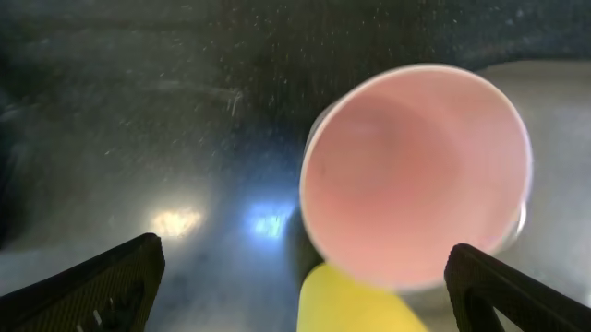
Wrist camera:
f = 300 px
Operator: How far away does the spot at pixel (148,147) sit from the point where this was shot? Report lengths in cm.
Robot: Approximately 16.9 cm.
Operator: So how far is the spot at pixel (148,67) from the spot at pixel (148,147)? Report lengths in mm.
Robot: Approximately 43 mm.
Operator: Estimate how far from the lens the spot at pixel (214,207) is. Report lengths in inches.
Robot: Approximately 7.1 in.
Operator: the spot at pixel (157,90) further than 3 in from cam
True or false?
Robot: True.
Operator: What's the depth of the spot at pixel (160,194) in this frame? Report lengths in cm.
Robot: Approximately 17.5 cm.
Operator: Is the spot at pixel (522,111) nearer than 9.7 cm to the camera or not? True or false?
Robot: False.
